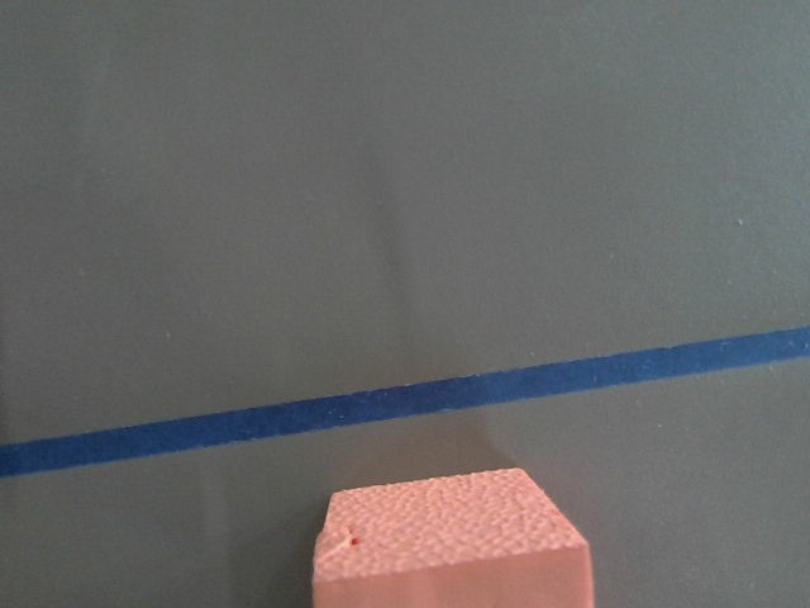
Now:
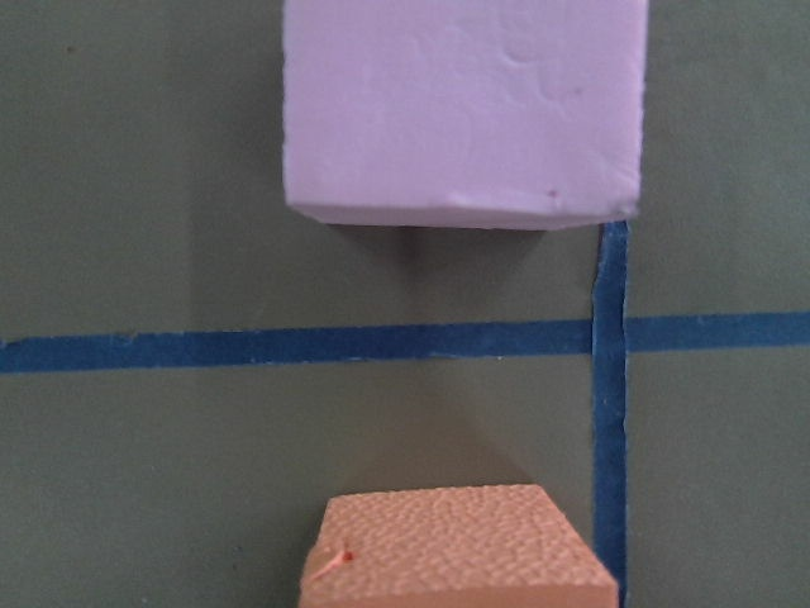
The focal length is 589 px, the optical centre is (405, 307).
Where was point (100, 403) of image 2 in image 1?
out of view
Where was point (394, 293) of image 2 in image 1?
out of view
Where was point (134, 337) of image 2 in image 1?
out of view
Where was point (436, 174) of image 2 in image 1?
out of view
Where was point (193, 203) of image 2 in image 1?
out of view
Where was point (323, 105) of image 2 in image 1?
out of view
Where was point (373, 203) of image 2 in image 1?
out of view
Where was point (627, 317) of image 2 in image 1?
out of view
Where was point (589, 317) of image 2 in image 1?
out of view
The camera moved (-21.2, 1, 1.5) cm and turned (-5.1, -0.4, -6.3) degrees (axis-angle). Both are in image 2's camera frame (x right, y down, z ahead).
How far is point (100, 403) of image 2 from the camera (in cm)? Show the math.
Same point in image 1: out of view, so can't triangulate
Estimated depth ≈ 16.0 cm
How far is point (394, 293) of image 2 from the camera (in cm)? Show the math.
Same point in image 1: out of view, so can't triangulate
Estimated depth ≈ 16.0 cm
